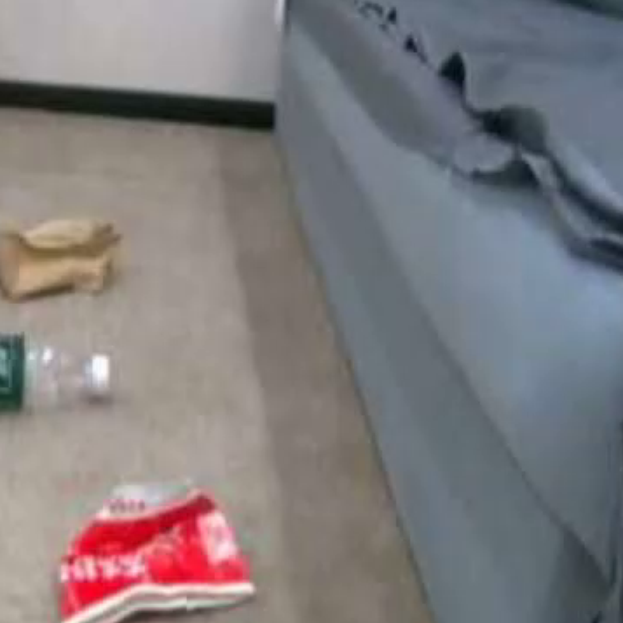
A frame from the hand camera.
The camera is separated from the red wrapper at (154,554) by 734 mm.
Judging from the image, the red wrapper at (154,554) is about 155 mm long.
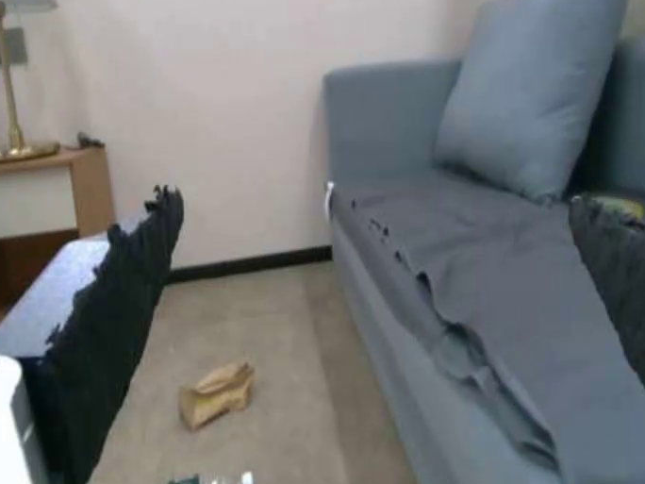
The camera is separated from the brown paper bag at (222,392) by 1089 mm.
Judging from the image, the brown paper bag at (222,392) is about 178 mm long.
